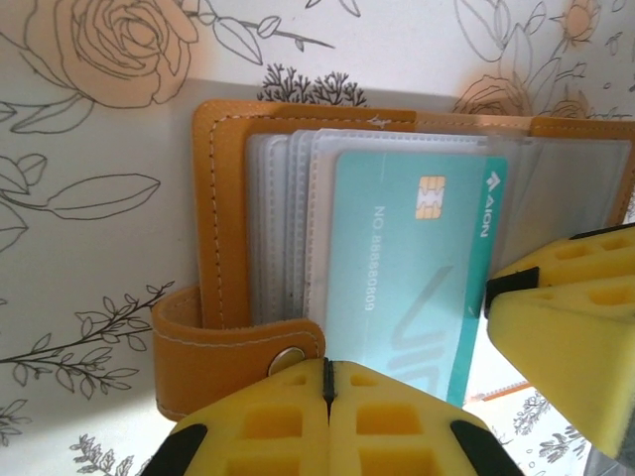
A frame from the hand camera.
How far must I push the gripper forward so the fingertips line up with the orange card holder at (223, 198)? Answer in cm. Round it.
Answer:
1 cm
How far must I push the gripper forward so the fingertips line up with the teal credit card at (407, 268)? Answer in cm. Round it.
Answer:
2 cm
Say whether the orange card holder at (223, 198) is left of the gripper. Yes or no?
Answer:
yes
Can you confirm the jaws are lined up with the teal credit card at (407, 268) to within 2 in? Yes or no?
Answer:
yes
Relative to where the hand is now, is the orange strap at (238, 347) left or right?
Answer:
left
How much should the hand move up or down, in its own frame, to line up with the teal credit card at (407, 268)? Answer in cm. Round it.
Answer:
2 cm up
